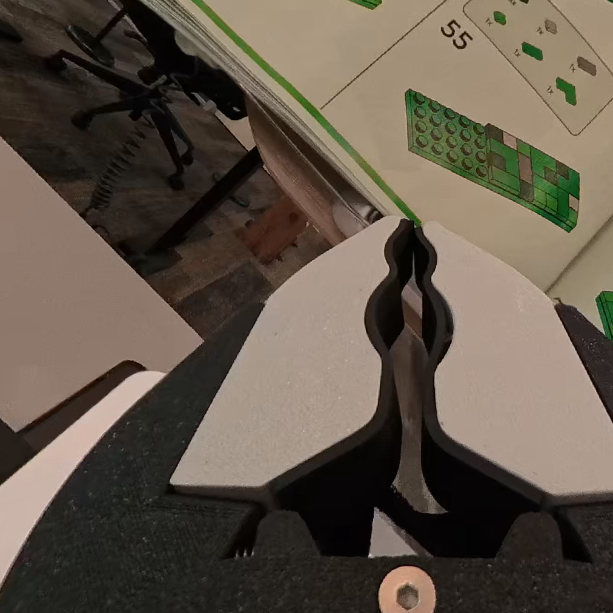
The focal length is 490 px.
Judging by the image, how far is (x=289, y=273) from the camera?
2.629 m

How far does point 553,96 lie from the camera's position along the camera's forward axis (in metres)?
0.137

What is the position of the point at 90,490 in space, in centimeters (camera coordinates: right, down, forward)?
(-2.6, 2.3, 7.3)

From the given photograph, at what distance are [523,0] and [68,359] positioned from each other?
25.3cm

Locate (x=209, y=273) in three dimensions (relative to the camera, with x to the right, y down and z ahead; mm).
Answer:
(-336, -142, 2000)

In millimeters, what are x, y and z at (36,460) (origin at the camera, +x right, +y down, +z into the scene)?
(-97, 56, 220)

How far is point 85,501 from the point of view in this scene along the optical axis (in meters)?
0.072

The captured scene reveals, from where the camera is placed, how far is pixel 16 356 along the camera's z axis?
25.1 centimetres

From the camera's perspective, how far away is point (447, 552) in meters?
0.196

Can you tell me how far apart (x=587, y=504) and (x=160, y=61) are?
7.212 feet

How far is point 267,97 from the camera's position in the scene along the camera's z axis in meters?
0.140

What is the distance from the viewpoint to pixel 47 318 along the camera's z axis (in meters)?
0.278

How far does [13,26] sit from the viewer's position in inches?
86.20

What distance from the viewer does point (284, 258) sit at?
8.919ft
